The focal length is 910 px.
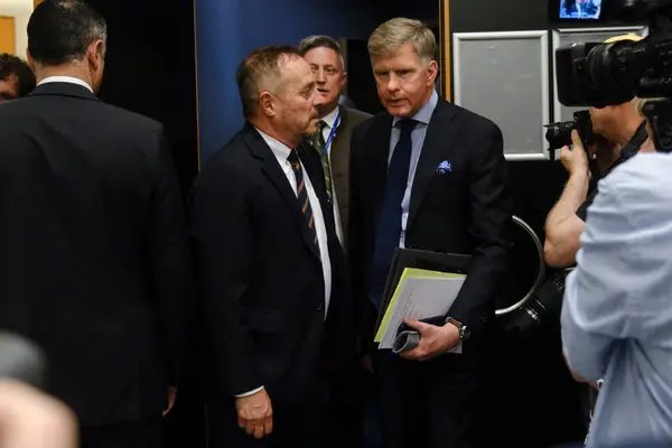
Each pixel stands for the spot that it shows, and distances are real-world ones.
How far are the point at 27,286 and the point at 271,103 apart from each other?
34.4 inches

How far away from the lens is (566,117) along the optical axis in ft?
10.6

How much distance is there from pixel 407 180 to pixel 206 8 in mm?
1362

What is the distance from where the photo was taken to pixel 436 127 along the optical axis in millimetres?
2584

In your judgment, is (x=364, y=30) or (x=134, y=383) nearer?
(x=134, y=383)

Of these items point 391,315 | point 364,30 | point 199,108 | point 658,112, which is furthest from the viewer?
point 364,30

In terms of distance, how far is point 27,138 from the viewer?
202cm

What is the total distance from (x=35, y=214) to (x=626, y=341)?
4.25ft

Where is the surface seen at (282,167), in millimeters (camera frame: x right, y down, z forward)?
(-149, -158, 2537)

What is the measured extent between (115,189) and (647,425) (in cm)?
127

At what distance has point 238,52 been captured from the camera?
11.7 feet

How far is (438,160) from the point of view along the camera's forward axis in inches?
99.8

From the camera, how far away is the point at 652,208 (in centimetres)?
121

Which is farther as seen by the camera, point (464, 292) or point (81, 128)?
point (464, 292)

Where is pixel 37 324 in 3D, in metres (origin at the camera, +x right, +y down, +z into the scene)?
(-0.67, 0.23, 2.04)

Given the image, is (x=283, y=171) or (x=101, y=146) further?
(x=283, y=171)

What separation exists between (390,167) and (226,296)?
2.06 ft

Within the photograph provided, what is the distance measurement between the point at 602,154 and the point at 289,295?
99 cm

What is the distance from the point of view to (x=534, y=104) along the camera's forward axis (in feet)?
10.6

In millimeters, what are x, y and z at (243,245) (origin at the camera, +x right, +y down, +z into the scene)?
(-242, 57, 2375)

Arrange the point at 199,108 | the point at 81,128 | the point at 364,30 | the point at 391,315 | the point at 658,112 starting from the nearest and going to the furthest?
the point at 658,112
the point at 81,128
the point at 391,315
the point at 199,108
the point at 364,30

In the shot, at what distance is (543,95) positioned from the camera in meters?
3.22

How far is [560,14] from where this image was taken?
3168 millimetres
